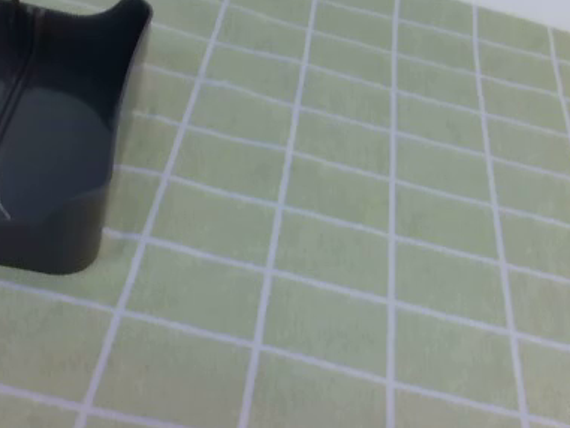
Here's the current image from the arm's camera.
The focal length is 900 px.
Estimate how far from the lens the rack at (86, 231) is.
329 mm

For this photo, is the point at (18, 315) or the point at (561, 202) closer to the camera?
the point at (18, 315)

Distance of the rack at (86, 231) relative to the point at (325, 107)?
178 mm

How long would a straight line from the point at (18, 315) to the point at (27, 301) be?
7 mm

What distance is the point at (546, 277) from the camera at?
411 mm

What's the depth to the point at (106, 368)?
310 mm

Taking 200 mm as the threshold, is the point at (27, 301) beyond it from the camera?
yep

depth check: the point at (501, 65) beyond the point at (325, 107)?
yep

